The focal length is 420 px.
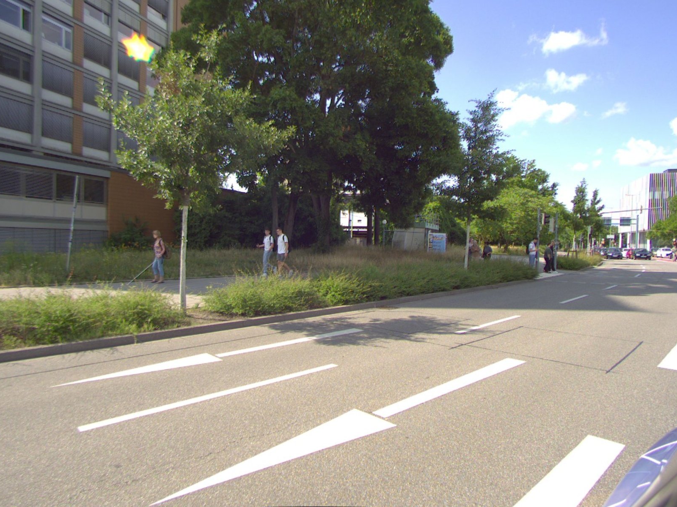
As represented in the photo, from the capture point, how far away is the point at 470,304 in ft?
36.0

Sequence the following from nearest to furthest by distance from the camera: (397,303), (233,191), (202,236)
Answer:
(397,303) < (202,236) < (233,191)

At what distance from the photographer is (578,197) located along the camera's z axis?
3080cm

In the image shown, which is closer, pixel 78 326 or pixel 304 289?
pixel 78 326

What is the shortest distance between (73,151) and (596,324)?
126ft

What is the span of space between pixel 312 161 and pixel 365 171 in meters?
3.76

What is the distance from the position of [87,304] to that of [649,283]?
65.9 feet

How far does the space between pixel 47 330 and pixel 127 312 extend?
115 cm

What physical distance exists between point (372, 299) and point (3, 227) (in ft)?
58.2

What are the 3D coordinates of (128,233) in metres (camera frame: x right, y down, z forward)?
(-11.82, -1.07, 23.07)

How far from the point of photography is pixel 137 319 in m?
7.00

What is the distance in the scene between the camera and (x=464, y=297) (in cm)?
1266

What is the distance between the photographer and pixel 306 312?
9.12 m

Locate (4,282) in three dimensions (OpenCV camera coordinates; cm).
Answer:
(-877, 72, 1064)

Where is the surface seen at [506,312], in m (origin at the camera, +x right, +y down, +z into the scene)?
(3.86, 1.31, 9.90)

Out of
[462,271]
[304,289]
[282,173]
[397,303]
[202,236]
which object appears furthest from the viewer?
[202,236]

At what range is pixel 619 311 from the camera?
10.2 m

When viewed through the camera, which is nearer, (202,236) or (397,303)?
(397,303)

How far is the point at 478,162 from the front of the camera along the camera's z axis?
51.4 feet

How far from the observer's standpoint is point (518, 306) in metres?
10.8

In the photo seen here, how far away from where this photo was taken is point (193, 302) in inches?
380

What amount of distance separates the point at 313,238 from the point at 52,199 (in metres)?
17.8

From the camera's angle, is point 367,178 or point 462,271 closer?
point 462,271
